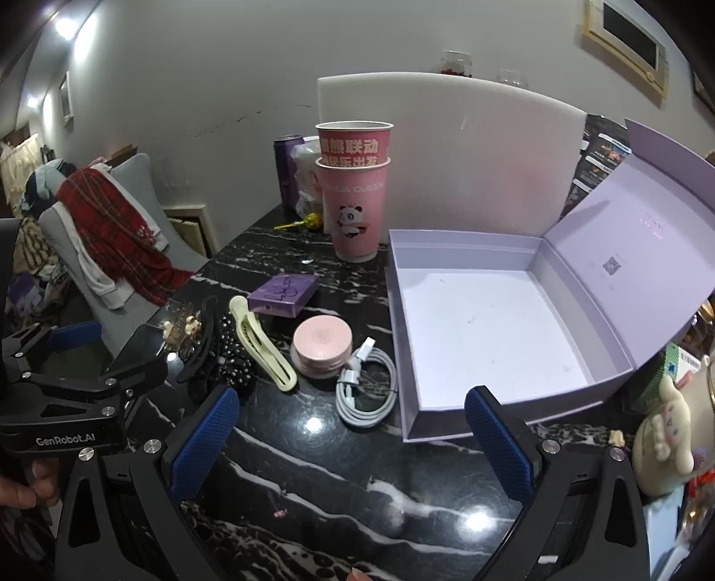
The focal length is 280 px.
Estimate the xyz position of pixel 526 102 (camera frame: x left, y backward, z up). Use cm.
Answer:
(-19.6, -19.9, 22.8)

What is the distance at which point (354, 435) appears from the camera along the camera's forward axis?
19.9 centimetres

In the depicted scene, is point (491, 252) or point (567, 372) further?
point (491, 252)

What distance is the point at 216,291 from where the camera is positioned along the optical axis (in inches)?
13.20

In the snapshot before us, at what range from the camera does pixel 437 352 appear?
25.1 centimetres

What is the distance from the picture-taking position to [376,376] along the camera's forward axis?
0.24 metres

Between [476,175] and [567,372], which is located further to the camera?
[476,175]

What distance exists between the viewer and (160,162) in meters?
0.75

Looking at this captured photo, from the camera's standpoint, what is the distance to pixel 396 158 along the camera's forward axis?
1.015 feet

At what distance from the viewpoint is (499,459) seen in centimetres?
7.3

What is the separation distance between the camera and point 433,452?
0.18 metres

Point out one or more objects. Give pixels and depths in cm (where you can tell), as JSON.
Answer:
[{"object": "open lilac gift box", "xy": [487, 322], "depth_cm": 27.4}, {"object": "cable", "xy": [367, 389]}, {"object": "plush toy", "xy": [666, 443]}, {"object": "jar", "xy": [322, 344], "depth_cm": 22.5}]

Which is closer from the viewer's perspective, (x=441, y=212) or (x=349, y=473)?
(x=349, y=473)

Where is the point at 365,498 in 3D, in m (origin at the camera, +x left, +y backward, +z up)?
(-0.010, -0.162, -0.138)

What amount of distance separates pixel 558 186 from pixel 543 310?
16.2 cm

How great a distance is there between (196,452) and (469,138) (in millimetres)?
362

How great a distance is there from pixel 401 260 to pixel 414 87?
22.2cm

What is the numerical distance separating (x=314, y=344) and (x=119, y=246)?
79.2 centimetres
